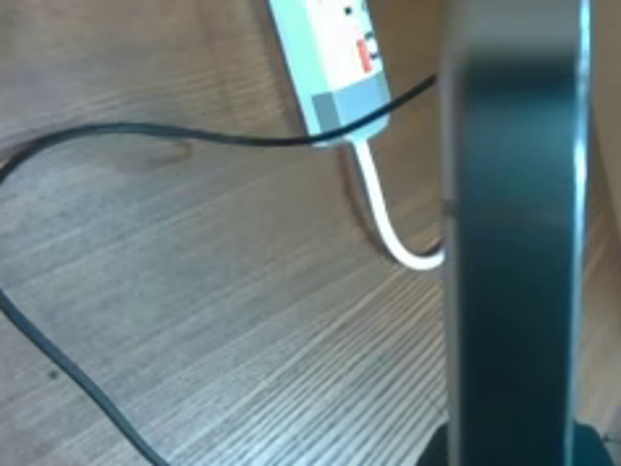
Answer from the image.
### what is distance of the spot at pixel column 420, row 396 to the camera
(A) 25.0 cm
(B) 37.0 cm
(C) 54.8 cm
(C) 54.8 cm

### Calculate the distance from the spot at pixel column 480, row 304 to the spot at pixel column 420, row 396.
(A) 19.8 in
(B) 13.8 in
(A) 19.8 in

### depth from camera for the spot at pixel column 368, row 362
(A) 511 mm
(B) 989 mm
(A) 511 mm

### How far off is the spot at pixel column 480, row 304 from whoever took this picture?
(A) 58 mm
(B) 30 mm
(A) 58 mm

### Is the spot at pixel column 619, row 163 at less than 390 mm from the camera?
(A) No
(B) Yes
(A) No

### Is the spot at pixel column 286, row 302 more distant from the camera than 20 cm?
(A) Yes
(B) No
(A) Yes

